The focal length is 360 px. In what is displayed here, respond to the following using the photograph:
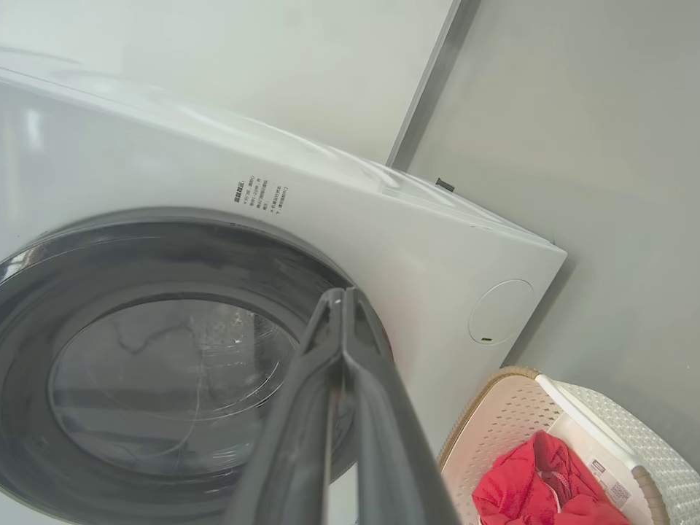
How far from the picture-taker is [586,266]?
51.0 centimetres

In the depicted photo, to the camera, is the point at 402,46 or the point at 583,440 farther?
the point at 402,46

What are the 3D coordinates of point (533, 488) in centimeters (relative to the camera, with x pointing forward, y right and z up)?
(42.5, 23.6, -28.9)

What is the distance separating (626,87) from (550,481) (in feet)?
1.851

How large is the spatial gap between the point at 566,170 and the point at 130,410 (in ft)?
2.458

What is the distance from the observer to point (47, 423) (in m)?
0.405

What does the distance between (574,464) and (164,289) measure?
1.775 feet

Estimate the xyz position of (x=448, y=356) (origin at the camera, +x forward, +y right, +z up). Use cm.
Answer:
(53.3, 15.1, -14.2)

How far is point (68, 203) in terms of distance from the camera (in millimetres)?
332

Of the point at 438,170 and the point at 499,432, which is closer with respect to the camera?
the point at 499,432

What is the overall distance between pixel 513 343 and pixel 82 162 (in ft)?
2.065

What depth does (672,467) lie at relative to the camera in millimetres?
308

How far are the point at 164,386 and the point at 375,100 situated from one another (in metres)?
0.831

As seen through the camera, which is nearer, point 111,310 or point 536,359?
point 111,310

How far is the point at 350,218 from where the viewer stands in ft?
1.328

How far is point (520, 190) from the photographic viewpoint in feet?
2.197

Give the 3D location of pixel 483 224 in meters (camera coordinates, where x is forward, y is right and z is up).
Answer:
(0.464, 0.175, 0.050)

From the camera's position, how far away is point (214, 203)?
36.2 centimetres

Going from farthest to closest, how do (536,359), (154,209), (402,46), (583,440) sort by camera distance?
(402,46)
(536,359)
(583,440)
(154,209)

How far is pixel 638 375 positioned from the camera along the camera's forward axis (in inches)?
16.23

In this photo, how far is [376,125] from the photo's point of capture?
99.7cm

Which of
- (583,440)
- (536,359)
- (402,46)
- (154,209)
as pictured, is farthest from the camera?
(402,46)

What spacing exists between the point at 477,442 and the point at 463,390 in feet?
0.313
